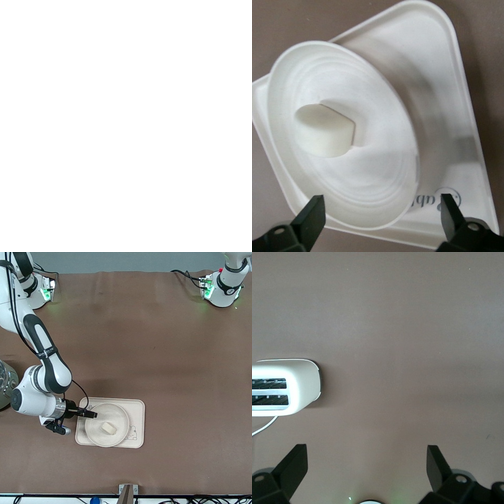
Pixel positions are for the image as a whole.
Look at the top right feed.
Q: how much left or right till im lined up with the bun at [324, 129]
I need it in centimeters.
A: Left by 5.7 centimetres.
Q: How far vertically does the bun at [324, 129] sit from the gripper's forward line, in the gripper's own frame (centimeters)?
A: Up by 4.8 centimetres.
Q: Tell me whether the jaws would still fall short of the bun at [324, 129] once pushed 9.1 centimetres along their axis.
A: No.
